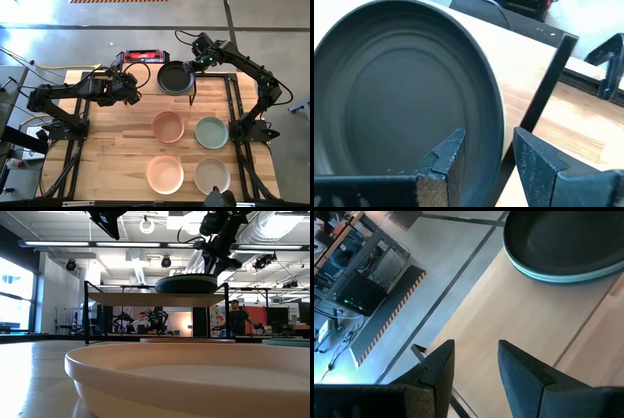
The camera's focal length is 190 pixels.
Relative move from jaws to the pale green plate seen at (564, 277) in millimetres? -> 116 mm right; 22 mm up; 132 mm forward
